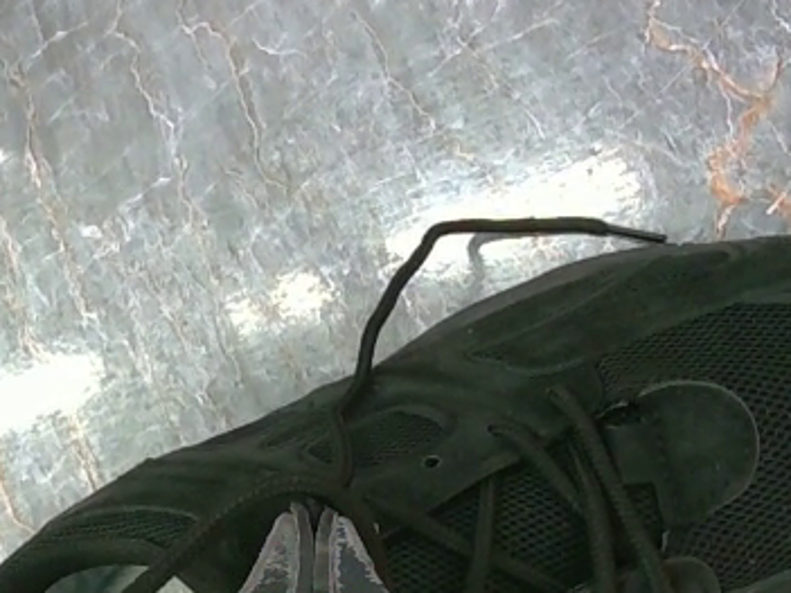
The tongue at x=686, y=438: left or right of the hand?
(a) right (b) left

a

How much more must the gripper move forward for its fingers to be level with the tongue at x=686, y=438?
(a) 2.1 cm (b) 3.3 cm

b

